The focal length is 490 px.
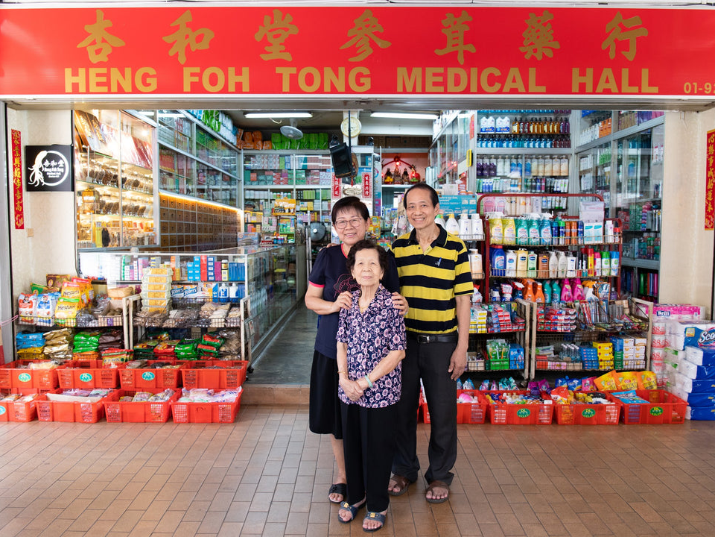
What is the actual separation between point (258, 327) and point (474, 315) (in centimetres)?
264

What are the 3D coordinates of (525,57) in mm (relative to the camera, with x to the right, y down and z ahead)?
(1415, -1777, 4123)

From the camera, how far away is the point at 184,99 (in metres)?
4.23

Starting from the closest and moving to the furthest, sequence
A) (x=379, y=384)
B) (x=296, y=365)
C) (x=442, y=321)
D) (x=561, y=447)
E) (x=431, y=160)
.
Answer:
(x=379, y=384) → (x=442, y=321) → (x=561, y=447) → (x=296, y=365) → (x=431, y=160)

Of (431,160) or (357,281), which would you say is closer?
(357,281)

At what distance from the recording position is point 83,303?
4843 mm

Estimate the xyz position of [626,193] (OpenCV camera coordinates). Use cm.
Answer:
(370, -103, 671)

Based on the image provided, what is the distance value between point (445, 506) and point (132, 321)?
11.3 ft

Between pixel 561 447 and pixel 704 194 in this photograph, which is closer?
pixel 561 447

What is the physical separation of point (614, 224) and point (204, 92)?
4032 mm

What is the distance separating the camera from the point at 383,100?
4228mm

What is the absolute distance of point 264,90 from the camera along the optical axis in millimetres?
4192

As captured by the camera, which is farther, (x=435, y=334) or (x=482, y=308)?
(x=482, y=308)

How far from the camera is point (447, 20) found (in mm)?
4118

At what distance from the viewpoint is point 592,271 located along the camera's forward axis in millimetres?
4816

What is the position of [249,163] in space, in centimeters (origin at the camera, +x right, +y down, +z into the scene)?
(-296, -286, 1350)

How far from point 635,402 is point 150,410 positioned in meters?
4.03

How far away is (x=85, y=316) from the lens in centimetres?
475

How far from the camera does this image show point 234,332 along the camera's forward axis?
508 cm

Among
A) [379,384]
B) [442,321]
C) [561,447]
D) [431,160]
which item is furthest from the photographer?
[431,160]

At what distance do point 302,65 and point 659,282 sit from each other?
398 cm

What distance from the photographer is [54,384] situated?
442cm

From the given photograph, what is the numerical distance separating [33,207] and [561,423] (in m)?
5.31
